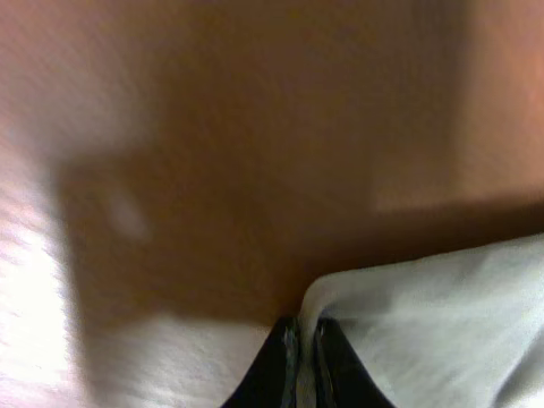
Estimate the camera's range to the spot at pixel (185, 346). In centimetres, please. 9.9
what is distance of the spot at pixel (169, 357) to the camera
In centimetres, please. 9.9
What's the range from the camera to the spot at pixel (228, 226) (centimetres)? 9.4
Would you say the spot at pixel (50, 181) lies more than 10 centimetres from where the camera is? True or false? false
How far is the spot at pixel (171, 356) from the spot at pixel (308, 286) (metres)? 0.041
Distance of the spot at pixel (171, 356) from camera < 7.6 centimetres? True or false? false
